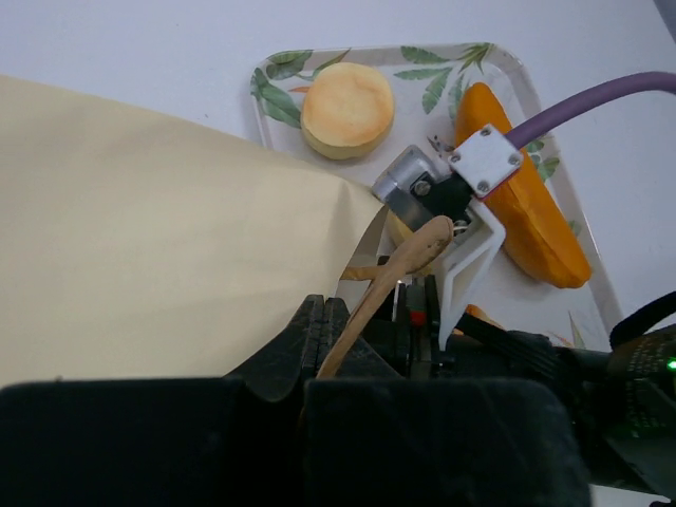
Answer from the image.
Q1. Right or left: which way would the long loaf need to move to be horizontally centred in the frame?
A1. left

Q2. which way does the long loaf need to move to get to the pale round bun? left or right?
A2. left

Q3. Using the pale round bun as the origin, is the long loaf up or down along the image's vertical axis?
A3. down

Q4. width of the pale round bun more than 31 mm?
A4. Yes.

